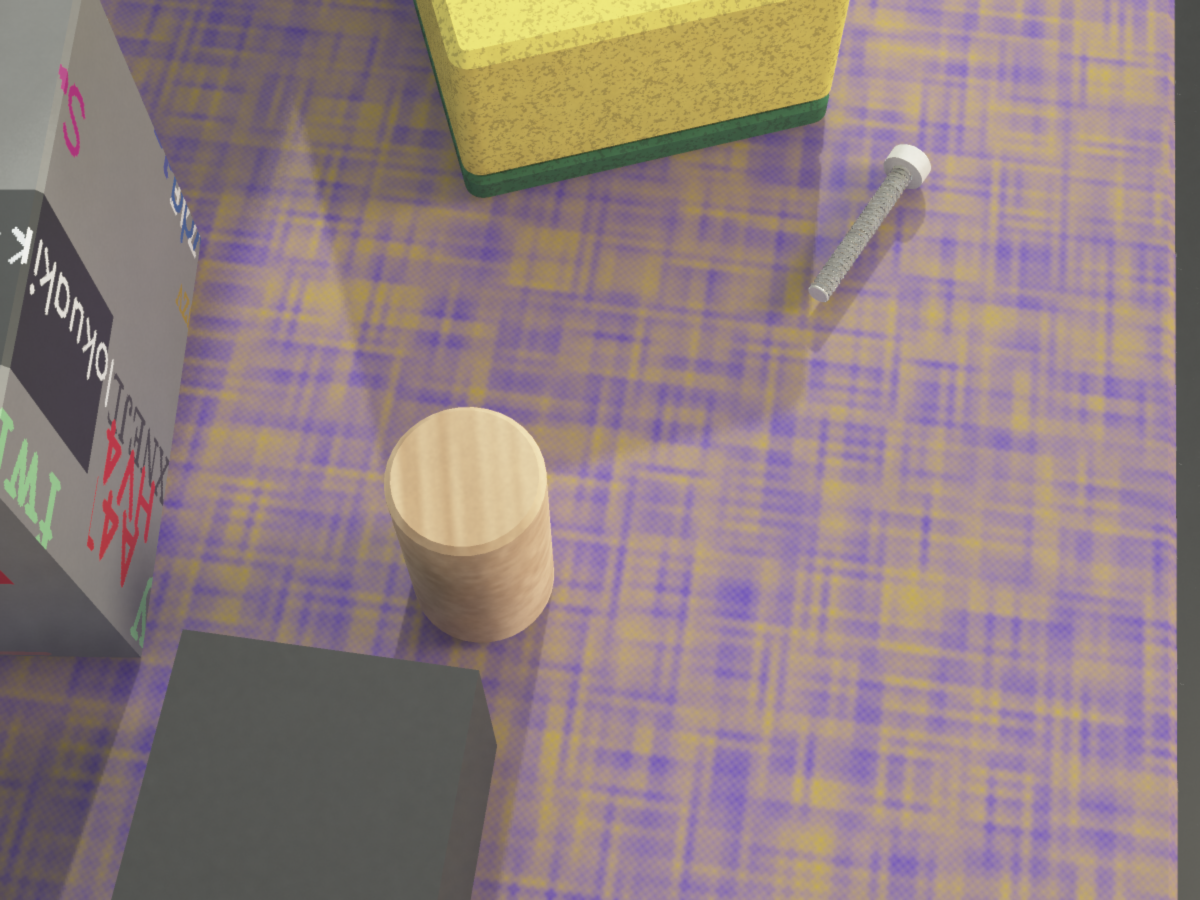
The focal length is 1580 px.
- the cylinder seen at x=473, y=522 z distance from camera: 0.211 m
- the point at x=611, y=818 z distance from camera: 0.234 m
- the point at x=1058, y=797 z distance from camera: 0.235 m
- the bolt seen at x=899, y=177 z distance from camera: 0.275 m
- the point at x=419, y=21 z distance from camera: 0.293 m
